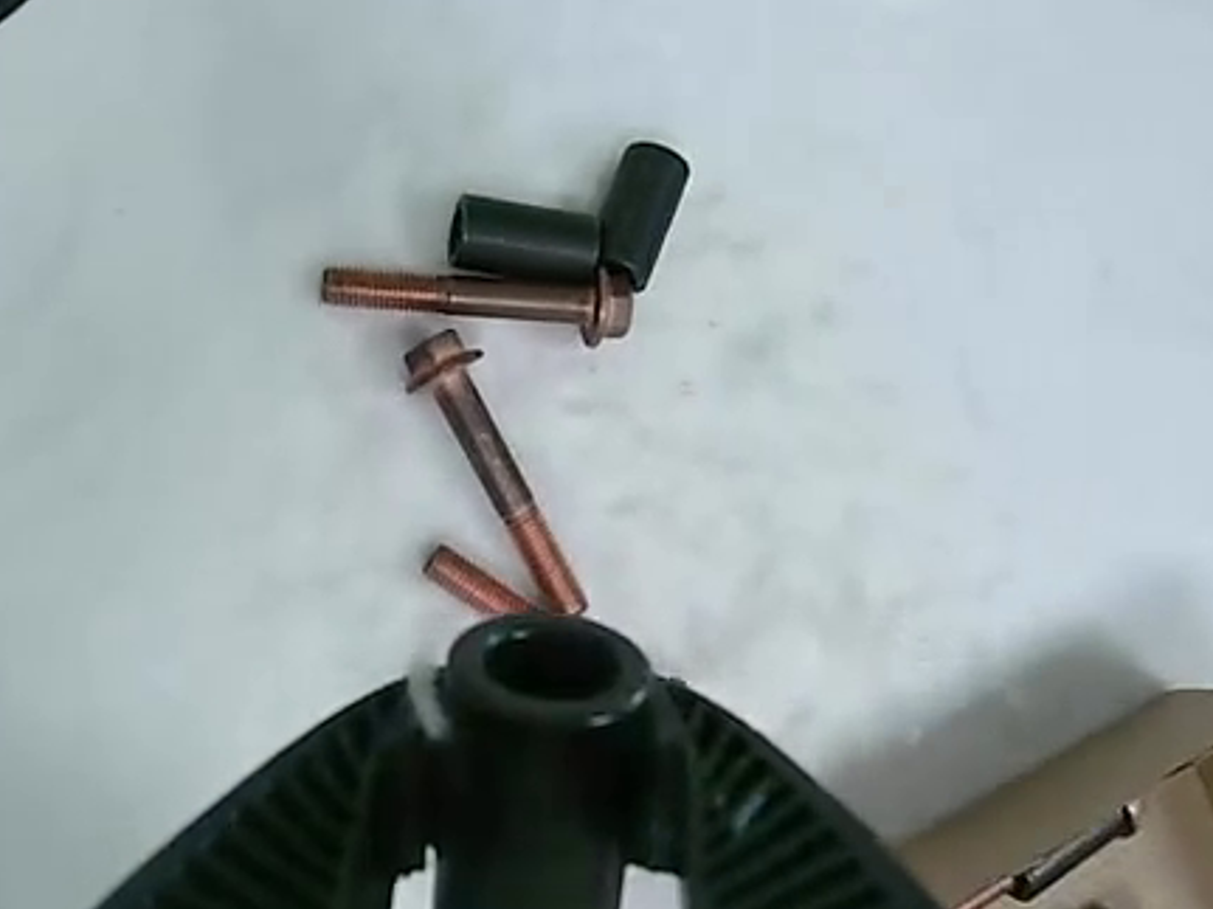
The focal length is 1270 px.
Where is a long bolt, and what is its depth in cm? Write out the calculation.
Location: (437, 361)
Edges: (431, 340), (540, 593)
Apparent span = √((540 − 431)² + (593 − 340)²) = 275 px
True span ≈ 6.5 cm
Depth = focal length × true span / apparent span = 1270 × 6.5 / 275 = 30.0 cm
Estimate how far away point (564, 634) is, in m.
0.129
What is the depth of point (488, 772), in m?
0.116
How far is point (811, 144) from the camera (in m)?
0.340
